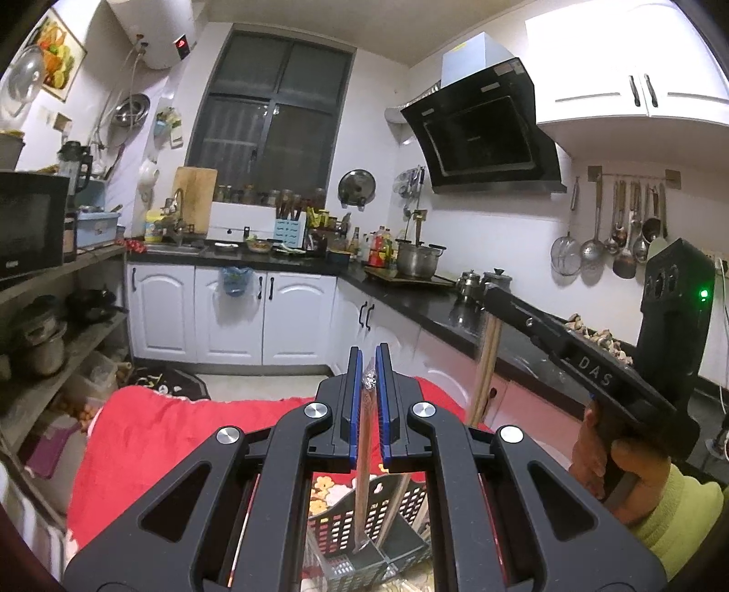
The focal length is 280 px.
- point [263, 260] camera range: 151.5 centimeters
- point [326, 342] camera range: 174.5 centimeters
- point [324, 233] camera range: 203.6 centimeters
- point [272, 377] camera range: 164.9 centimeters
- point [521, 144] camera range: 94.8 centimeters
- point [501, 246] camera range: 126.6 centimeters
